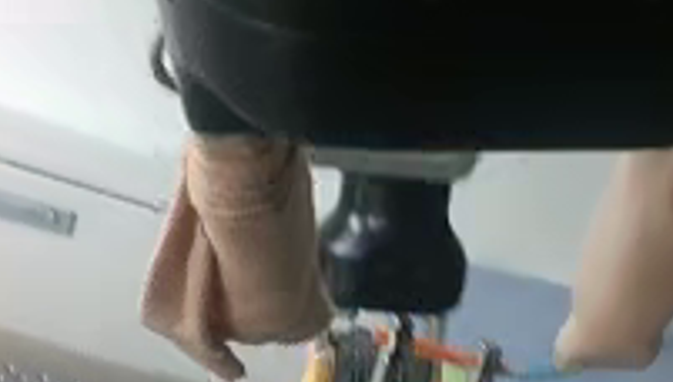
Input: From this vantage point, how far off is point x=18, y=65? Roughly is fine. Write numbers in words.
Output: one hundred thirty-two centimetres
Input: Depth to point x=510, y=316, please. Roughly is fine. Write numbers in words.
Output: one hundred four centimetres
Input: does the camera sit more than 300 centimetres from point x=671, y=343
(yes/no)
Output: no
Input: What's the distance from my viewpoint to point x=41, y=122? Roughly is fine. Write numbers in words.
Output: one hundred thirty-one centimetres
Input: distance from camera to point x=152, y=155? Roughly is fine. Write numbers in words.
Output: one hundred thirty-four centimetres
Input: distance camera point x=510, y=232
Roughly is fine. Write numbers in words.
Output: one hundred thirty-six centimetres
